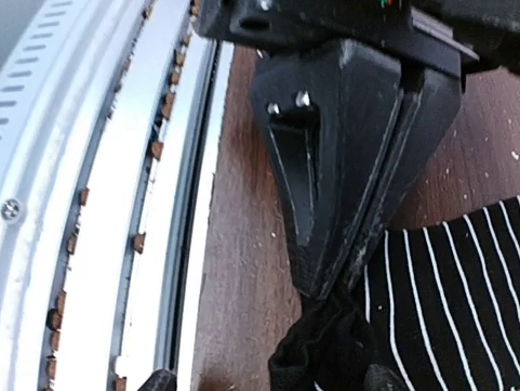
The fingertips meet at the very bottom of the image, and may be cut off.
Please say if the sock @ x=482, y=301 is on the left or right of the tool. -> I'm going with right.
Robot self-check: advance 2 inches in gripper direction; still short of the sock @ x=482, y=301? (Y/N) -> N.
